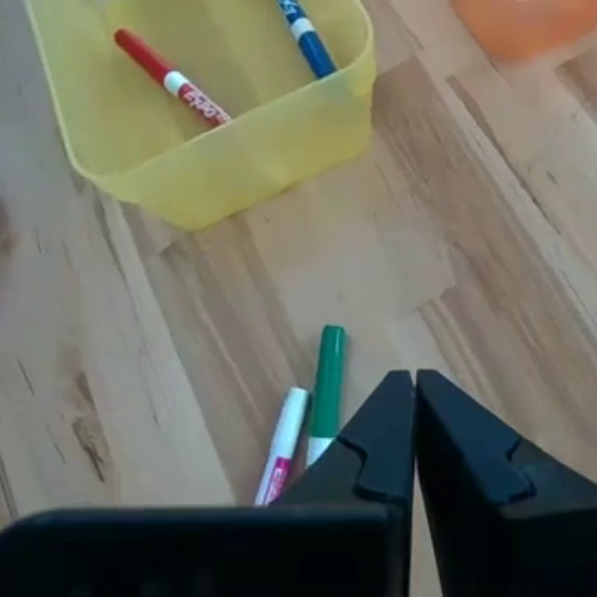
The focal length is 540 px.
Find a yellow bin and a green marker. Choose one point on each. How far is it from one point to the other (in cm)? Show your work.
Yellow bin: pixel (188, 171), depth ~ 21.2 cm
Green marker: pixel (332, 398), depth ~ 22.1 cm
Difference across the image ~ 10.7 cm
Depth difference = 22.1 - 21.2 = 0.9 cm
Distance = sqrt(difference across the image**2 + depth difference**2) = sqrt(10.7**2 + 0.9**2) = 10.7 cm
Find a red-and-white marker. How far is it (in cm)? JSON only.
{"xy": [160, 68], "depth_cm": 28.0}
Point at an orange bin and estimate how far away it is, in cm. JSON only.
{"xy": [519, 27], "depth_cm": 26.0}
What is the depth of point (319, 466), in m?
0.067
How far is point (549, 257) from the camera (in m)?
0.235
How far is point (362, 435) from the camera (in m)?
0.076
